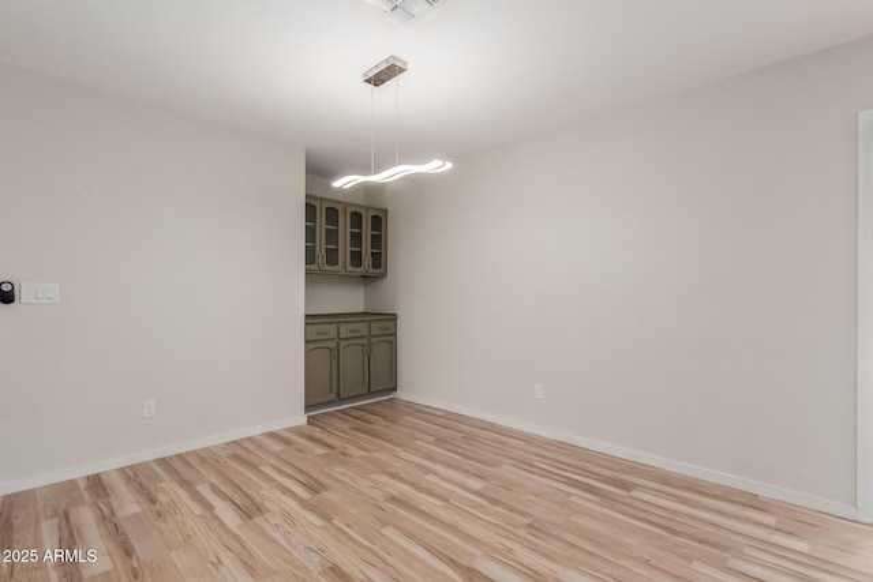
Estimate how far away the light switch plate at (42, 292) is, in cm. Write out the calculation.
Edge pixels: (19, 292), (59, 292)
True span ≈ 25.5 cm
Apparent span = 59 - 19 = 40 px
Focal length ≈ 430 px
Distance from the camera = focal length × true span / apparent span = 430 × 25.5 / 40 = 274.1 cm
